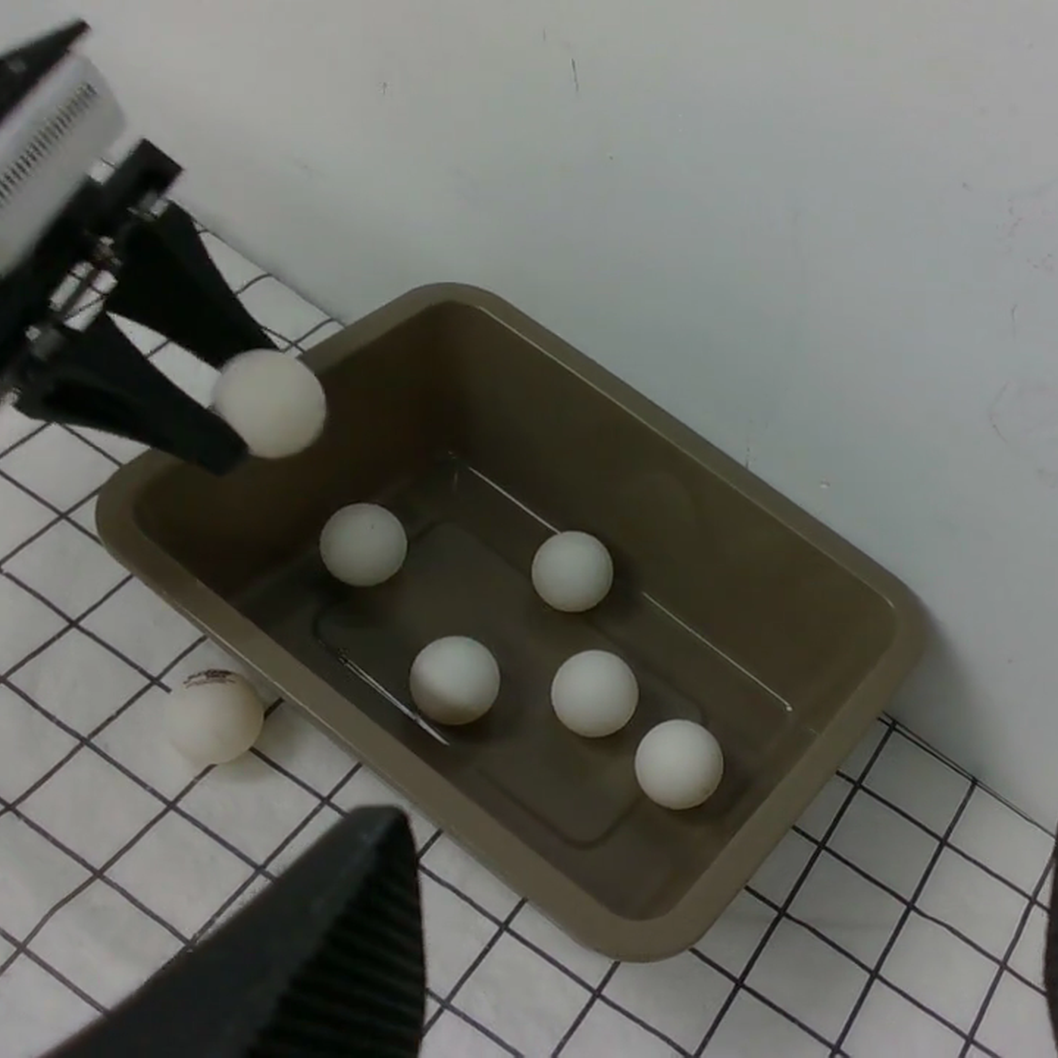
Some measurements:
the ball aperture needed (centimetres): 4.1
the ball z-depth (centimetres): 48.6
